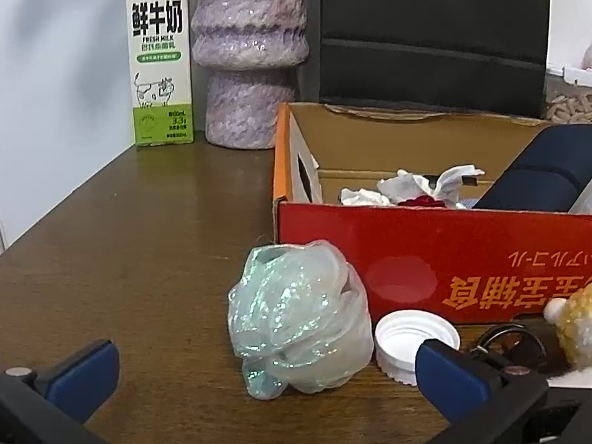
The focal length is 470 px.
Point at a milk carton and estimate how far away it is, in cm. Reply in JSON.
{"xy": [160, 51], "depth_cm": 51.2}
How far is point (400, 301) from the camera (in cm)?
23.2
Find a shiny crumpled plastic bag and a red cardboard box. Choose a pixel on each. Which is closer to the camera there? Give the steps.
Shiny crumpled plastic bag: at (300, 320), depth: about 17.7 cm
Red cardboard box: at (509, 257), depth: about 21.5 cm
Depths: 17.7 < 21.5
Answer: shiny crumpled plastic bag
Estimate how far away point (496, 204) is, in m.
0.295
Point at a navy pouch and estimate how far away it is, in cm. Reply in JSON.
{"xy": [547, 176], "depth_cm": 27.8}
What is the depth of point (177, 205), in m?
0.394
